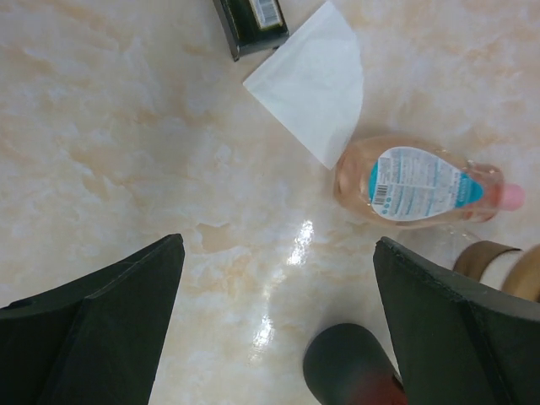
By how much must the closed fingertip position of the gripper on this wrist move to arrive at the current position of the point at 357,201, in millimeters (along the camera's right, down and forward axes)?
(74, -21, 147)

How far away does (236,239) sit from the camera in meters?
0.319

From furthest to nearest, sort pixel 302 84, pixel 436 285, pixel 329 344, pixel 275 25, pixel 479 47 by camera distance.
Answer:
pixel 479 47 > pixel 329 344 > pixel 302 84 > pixel 275 25 > pixel 436 285

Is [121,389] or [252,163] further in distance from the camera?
[252,163]

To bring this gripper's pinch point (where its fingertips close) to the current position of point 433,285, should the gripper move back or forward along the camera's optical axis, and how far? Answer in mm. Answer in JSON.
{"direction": "back", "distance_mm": 58}

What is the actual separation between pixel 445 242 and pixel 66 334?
39.5 centimetres

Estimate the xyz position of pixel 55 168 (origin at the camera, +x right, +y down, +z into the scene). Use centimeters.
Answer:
(-18.3, -2.9, 27.3)

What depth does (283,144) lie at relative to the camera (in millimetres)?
318

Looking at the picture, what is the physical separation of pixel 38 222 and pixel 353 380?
0.309 m

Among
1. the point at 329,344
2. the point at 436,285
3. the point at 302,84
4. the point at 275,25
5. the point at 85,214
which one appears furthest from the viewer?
the point at 329,344

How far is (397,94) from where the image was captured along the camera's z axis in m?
0.342

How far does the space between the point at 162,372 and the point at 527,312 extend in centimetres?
32.8

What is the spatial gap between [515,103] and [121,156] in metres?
0.432

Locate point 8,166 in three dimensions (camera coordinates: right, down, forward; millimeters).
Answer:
(-216, -30, 265)

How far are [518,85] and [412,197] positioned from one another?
21.8 centimetres

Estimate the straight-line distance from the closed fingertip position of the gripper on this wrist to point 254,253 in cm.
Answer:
17.9

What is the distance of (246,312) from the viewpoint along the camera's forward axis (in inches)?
13.02

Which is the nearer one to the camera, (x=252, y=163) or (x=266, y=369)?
(x=252, y=163)

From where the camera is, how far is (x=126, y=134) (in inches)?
11.16

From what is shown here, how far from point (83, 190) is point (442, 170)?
0.323m

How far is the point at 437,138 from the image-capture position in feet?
1.181

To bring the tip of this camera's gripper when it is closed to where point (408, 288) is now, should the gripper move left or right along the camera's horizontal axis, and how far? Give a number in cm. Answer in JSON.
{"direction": "right", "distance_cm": 4.3}

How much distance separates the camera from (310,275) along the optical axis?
1.125 ft

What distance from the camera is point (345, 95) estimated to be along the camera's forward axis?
1.035ft

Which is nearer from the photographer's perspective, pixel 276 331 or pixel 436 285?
pixel 436 285

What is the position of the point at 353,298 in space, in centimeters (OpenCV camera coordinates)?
(8.6, 10.4, 35.9)

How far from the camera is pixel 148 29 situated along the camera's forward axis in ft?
0.910
